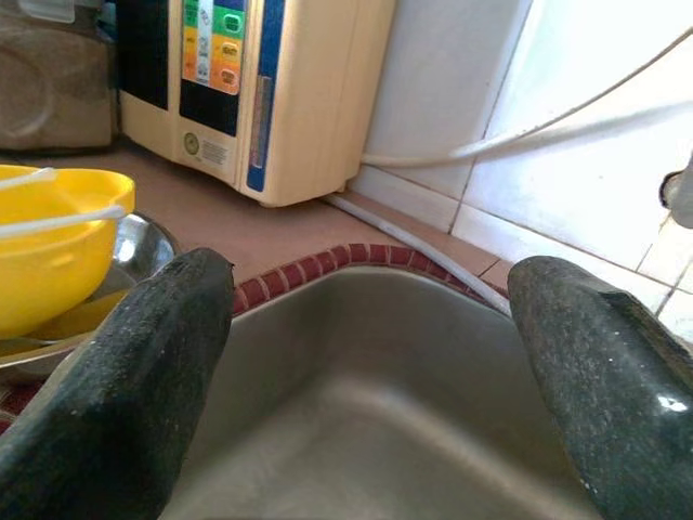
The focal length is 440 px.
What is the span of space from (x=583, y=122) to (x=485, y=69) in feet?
0.315

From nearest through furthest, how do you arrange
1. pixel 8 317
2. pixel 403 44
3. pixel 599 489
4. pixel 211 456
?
pixel 599 489, pixel 8 317, pixel 211 456, pixel 403 44

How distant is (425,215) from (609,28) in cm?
21.6

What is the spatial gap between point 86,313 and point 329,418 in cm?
23.9

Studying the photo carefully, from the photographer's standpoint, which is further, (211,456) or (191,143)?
(191,143)

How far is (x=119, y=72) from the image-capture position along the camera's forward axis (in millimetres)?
416

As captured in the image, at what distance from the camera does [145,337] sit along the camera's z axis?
6.4 centimetres

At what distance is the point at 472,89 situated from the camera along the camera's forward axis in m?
0.398

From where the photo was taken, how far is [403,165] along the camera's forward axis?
451mm

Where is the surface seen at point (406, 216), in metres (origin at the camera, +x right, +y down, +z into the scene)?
(0.062, -0.039, 0.461)

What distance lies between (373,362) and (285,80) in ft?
0.816

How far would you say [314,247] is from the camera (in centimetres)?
35.9

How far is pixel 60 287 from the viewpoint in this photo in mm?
189

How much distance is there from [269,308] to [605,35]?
326 millimetres

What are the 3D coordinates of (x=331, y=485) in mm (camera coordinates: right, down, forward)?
(-13, 186, 346)

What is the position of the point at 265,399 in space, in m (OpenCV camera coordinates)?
(-0.065, 0.116, 0.345)

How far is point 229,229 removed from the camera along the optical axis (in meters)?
0.351

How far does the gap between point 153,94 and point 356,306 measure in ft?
0.867

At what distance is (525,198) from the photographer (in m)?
0.393

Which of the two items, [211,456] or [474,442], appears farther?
[474,442]

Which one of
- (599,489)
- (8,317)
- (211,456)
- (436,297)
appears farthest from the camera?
(436,297)

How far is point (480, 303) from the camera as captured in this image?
347 mm
